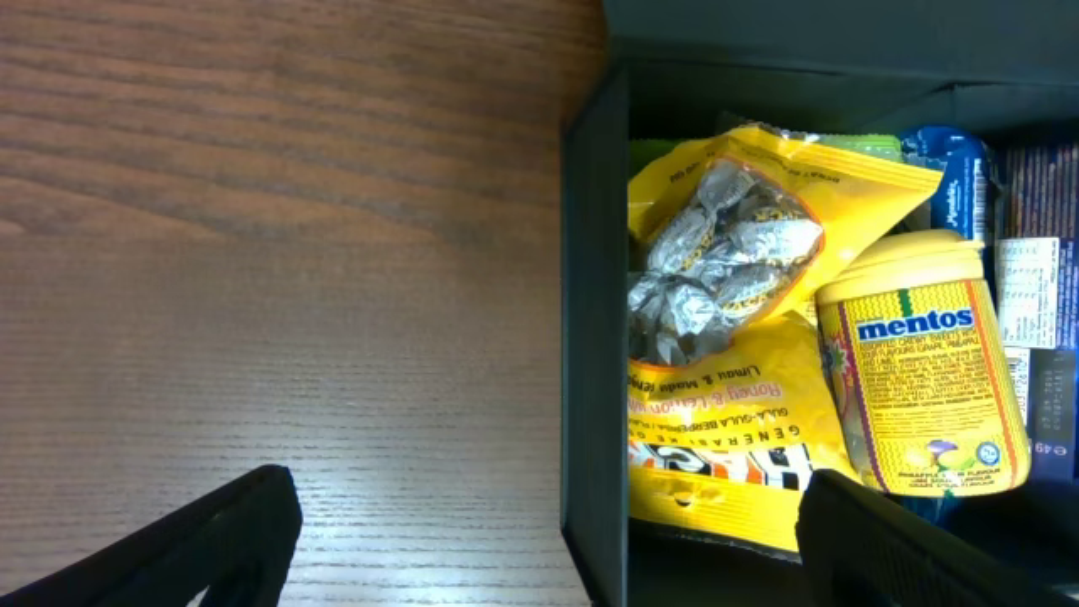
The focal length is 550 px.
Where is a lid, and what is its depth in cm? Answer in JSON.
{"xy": [912, 260], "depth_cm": 19.2}
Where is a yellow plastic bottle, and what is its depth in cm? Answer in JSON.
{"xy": [934, 435], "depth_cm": 18.5}
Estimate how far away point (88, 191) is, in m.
0.22
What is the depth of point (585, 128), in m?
0.21
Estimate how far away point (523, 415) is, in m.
0.25
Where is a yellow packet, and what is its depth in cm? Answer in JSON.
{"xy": [735, 432], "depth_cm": 17.9}
